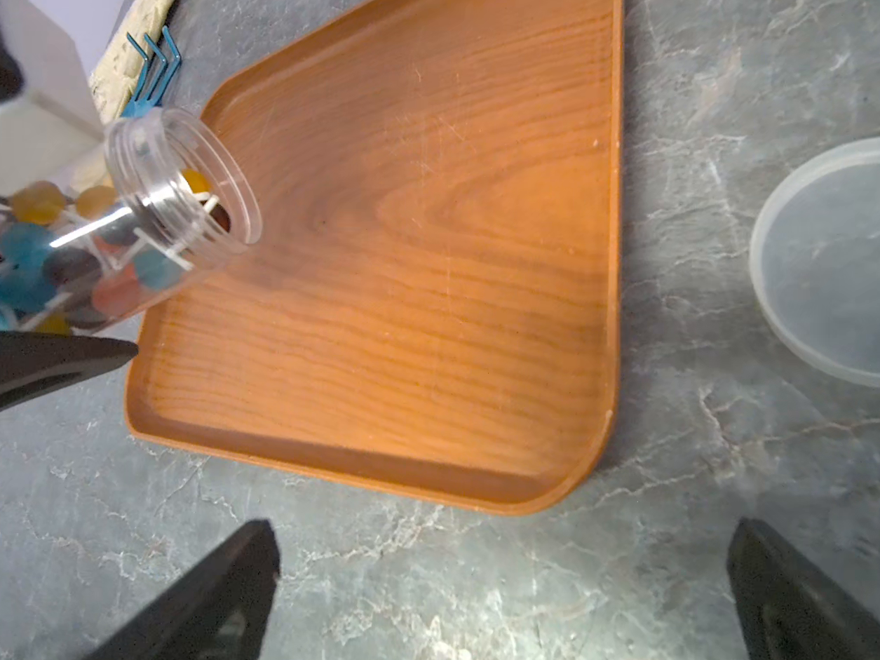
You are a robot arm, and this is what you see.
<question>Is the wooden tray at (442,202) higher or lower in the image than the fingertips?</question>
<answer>Higher.</answer>
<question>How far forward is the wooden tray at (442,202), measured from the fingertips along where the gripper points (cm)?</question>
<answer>Approx. 13.0 centimeters.</answer>
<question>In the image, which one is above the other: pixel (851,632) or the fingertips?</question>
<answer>The fingertips.</answer>
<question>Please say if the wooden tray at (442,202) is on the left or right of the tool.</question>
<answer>Left.</answer>
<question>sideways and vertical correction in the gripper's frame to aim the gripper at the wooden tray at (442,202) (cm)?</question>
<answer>Left: 2.6 centimeters / up: 2.7 centimeters.</answer>
